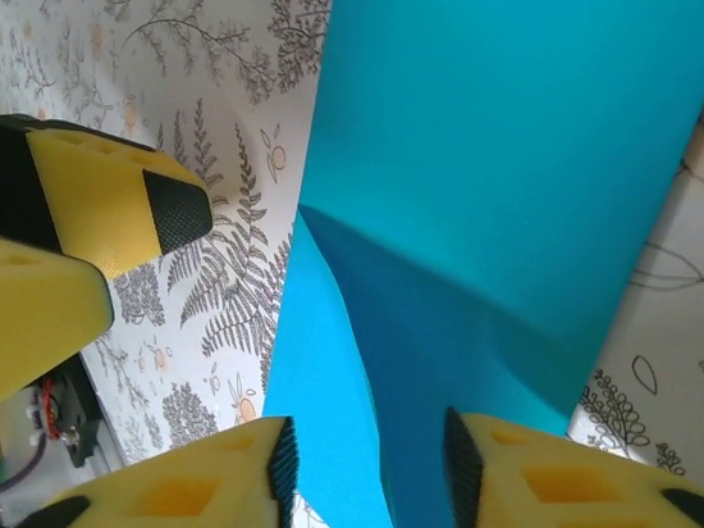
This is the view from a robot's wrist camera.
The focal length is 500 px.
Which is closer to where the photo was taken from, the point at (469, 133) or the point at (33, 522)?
The point at (33, 522).
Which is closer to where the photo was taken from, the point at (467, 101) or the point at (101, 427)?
The point at (467, 101).
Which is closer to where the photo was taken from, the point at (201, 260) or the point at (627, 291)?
The point at (627, 291).
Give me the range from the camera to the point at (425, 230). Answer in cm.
12.2 centimeters.
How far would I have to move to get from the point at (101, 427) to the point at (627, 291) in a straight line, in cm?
35.6 centimeters.
